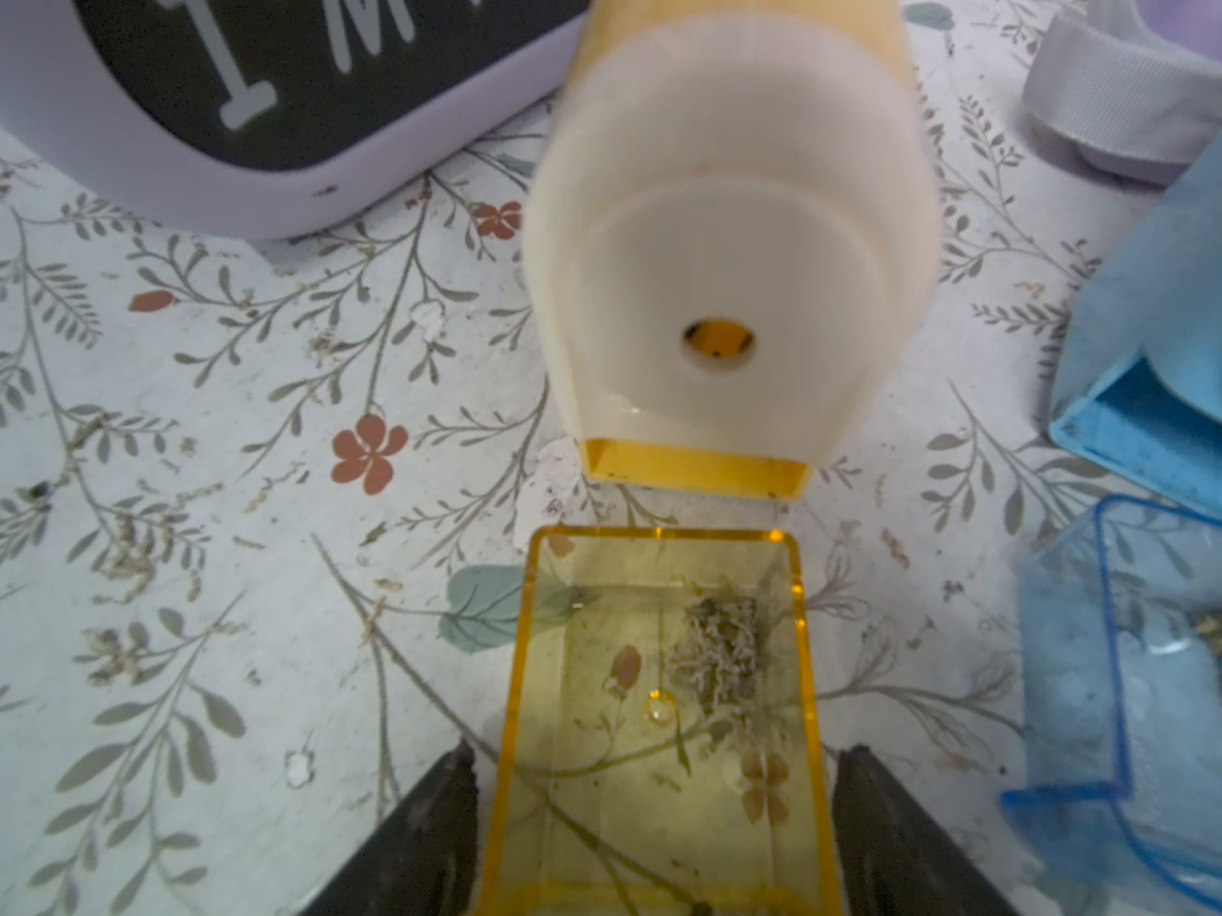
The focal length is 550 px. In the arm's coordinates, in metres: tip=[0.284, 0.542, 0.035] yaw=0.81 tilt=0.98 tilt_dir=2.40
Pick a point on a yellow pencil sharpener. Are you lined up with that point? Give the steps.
Yellow pencil sharpener: at (729, 253)
Where the gripper would land if it went straight down: (662, 790)
Gap right in the image ≈ 0.007 m
Gap up in the image ≈ 0.041 m
Image right, in the arm's axes = (cos(yaw), sin(yaw)) = (cos(0.81), sin(0.81)) = (0.689, 0.724)
Image up, in the arm's axes = (-sin(yaw), cos(yaw)) = (-0.724, 0.689)
Move = gap right × image right + gap up × image up = 0.007 × (0.689, 0.724) + 0.041 × (-0.724, 0.689) = (-0.025, 0.033) m
Goal = tip + move = (0.284, 0.542) + (-0.025, 0.033) = (0.259, 0.575) m
Length of the move = √((-0.025)² + 0.033²) = 0.041 m
Lined up (within 0.02 m)? 0.041 ≥ 0.02, so no
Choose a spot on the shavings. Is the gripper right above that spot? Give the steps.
Shavings: at (716, 652)
Where the gripper would land if it went straight down: (662, 790)
Gap right in the image ≈ 0.011 m
Gap up in the image ≈ 0.023 m
Image right, in the arm's axes = (cos(yaw), sin(yaw)) = (cos(0.81), sin(0.81)) = (0.689, 0.724)
Image up, in the arm's axes = (-sin(yaw), cos(yaw)) = (-0.724, 0.689)
Move = gap right × image right + gap up × image up = 0.011 × (0.689, 0.724) + 0.023 × (-0.724, 0.689) = (-0.009, 0.024) m
Goal = tip + move = (0.284, 0.542) + (-0.009, 0.024) = (0.275, 0.566) m
Length of the move = √((-0.009)² + 0.024²) = 0.026 m
Lined up (within 0.02 m)? 0.026 ≥ 0.02, so no
